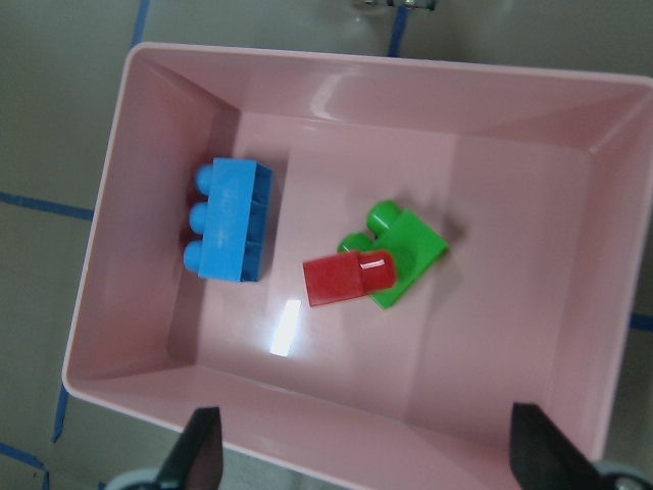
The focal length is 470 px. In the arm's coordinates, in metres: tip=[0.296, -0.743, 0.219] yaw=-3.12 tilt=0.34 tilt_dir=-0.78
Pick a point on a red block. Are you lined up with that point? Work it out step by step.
Red block: pixel (352, 275)
Spot straight below the gripper: (412, 354)
Gap right in the image ≈ -0.031 m
Gap up in the image ≈ 0.057 m
Image right, in the arm's axes = (cos(yaw), sin(yaw)) = (cos(-3.12), sin(-3.12)) = (-1.000, -0.022)
Image up, in the arm's axes = (-sin(yaw), cos(yaw)) = (0.022, -1.000)
Move = gap right × image right + gap up × image up = -0.031 × (-1.000, -0.022) + 0.057 × (0.022, -1.000) = (0.032, -0.056) m
New position = tip + move = (0.296, -0.743) + (0.032, -0.056) = (0.328, -0.799) m
Length of the move = √(0.032² + (-0.056)²) = 0.064 m
Lined up (within 0.02 m)? 0.064 ≥ 0.02, so no
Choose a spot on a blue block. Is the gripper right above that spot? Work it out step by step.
Blue block: pixel (237, 186)
Spot straight below the gripper: (412, 354)
Gap right in the image ≈ -0.127 m
Gap up in the image ≈ 0.133 m
Image right, in the arm's axes = (cos(yaw), sin(yaw)) = (cos(-3.12), sin(-3.12)) = (-1.000, -0.022)
Image up, in the arm's axes = (-sin(yaw), cos(yaw)) = (0.022, -1.000)
Move = gap right × image right + gap up × image up = -0.127 × (-1.000, -0.022) + 0.133 × (0.022, -1.000) = (0.130, -0.130) m
New position = tip + move = (0.296, -0.743) + (0.130, -0.130) = (0.426, -0.873) m
Length of the move = √(0.130² + (-0.130)²) = 0.184 m
Lined up (within 0.02 m)? 0.184 ≥ 0.02, so no
